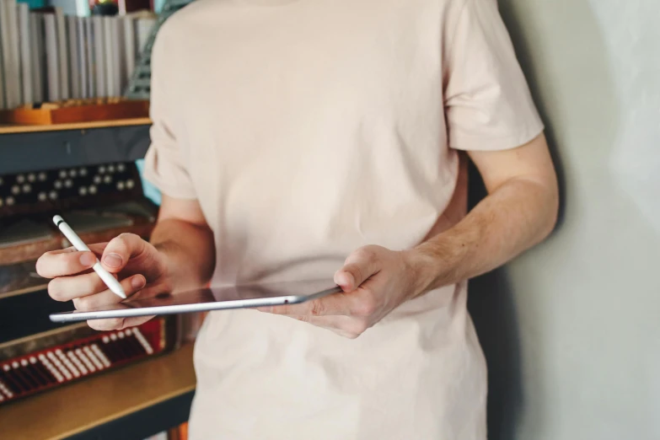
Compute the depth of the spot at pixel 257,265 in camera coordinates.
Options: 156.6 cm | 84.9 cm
84.9 cm

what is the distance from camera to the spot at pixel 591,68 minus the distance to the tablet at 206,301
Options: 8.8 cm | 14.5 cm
14.5 cm

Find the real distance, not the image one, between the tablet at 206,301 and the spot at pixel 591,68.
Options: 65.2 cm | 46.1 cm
46.1 cm

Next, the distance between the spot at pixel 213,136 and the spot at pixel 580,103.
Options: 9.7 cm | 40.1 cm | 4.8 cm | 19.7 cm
40.1 cm

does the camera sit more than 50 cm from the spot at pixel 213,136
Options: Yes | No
Yes

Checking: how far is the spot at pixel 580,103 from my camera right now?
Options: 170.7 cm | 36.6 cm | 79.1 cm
79.1 cm

